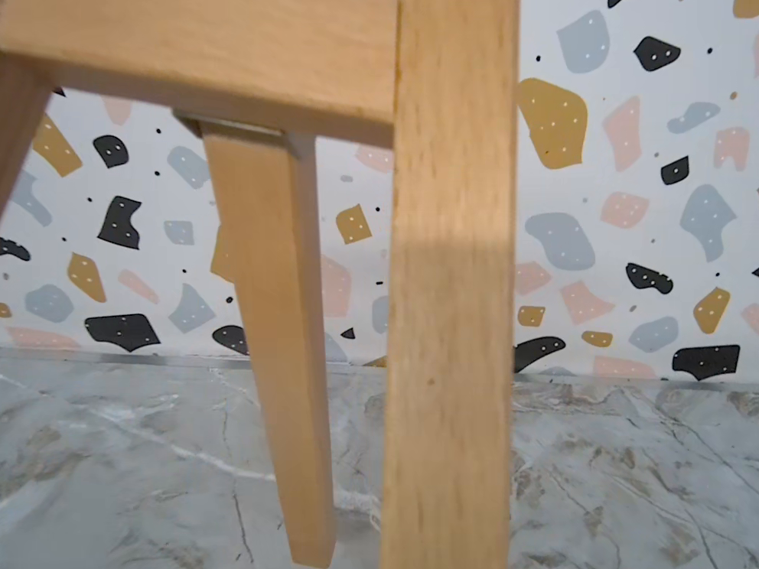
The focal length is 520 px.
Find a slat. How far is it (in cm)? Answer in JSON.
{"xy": [211, 40], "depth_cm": 8.2}
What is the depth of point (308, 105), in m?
0.082
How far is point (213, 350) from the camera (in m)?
0.447
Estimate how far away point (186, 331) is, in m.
0.437
